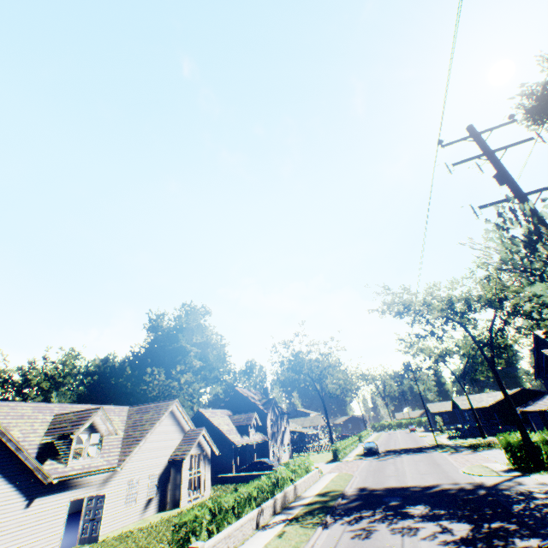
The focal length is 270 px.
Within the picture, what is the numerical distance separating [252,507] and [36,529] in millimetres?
11020

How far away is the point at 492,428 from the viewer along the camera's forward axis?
48750 millimetres

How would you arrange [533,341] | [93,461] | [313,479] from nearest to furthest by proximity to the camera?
[93,461] < [313,479] < [533,341]

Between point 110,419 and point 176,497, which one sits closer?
point 110,419

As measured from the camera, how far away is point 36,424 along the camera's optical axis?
698 inches

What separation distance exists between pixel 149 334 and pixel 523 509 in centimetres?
7042

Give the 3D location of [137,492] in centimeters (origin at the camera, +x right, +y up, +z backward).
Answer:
(-970, -1553, -1945)

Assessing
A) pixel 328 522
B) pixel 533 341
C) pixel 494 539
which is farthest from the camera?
pixel 533 341

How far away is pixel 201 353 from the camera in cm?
7469

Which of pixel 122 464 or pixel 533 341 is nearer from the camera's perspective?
pixel 122 464

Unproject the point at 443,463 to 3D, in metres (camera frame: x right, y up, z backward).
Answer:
(16.52, -18.53, -26.77)

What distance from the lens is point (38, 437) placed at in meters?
16.8

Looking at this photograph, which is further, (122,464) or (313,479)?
(313,479)

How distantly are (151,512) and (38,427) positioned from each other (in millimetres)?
10044

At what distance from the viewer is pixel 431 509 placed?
48.2 feet

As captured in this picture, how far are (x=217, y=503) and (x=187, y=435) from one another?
13504mm

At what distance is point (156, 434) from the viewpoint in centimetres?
2230

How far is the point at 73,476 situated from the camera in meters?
15.7

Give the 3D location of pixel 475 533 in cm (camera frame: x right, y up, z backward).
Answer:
(826, -1065, -1123)

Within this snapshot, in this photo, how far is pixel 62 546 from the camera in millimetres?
15422

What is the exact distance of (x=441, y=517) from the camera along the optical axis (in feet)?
43.8

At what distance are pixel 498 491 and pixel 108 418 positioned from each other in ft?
81.6

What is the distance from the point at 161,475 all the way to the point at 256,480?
9506 mm
